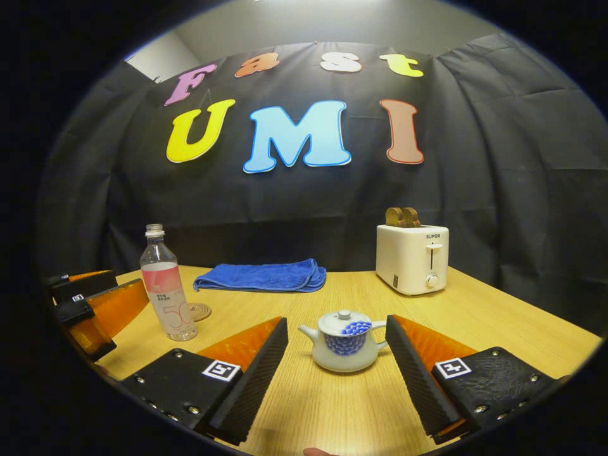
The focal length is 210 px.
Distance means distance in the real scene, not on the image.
[INFO] spatial distance point column 460, row 197 to point column 375, row 296: 51 cm
[INFO] point column 457, row 258 vs point column 323, row 329 farther: point column 457, row 258
[INFO] larger camera distance point column 298, row 250 or point column 375, row 296: point column 298, row 250
[INFO] line length point column 457, row 258 to point column 324, row 263: 48 cm
[INFO] farther target (point column 324, row 263, point column 265, row 318): point column 324, row 263
[INFO] depth of point column 460, row 197: 55 cm
